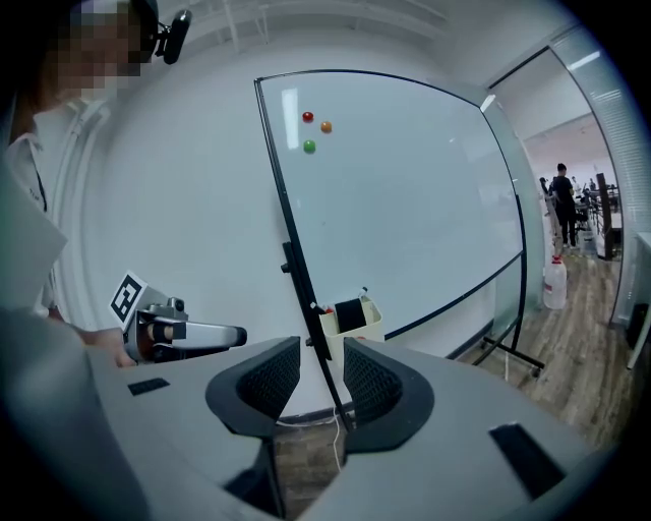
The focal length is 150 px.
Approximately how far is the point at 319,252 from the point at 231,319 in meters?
0.286

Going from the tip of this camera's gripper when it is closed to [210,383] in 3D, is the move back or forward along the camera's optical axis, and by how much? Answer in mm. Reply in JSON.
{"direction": "back", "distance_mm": 66}

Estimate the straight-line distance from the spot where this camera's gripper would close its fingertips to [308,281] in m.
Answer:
0.251

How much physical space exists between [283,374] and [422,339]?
3.568ft

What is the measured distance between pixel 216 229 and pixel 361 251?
1.195 ft

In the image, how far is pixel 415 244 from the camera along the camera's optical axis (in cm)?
38.8

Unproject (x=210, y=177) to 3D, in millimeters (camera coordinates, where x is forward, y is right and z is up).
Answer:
(313, -296, 219)

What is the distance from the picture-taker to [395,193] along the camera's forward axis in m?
0.370

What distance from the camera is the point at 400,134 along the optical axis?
36.2cm

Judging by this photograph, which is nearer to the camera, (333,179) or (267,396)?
(267,396)

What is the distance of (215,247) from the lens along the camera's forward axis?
33.2 centimetres

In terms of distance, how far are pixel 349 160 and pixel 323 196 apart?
125mm

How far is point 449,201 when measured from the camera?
1.301 feet

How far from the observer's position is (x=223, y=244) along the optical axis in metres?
0.333

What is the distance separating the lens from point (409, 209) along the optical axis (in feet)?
1.242

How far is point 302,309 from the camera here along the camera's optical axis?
13.88 inches

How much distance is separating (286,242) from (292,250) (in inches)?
0.91

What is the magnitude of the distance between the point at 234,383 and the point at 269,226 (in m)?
0.338

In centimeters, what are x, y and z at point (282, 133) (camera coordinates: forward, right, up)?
(32.2, -10.9, 33.2)

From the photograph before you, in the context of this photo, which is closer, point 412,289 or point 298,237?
point 298,237

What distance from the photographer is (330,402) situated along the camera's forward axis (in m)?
0.747

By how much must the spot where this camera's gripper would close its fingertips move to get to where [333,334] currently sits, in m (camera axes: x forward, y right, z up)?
(0.188, 0.025, -0.094)

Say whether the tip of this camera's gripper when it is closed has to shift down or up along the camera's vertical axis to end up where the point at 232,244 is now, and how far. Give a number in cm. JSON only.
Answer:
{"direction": "up", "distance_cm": 9.5}

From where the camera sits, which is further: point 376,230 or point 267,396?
point 376,230

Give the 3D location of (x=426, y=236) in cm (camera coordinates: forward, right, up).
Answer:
(39.1, 29.5, 7.3)
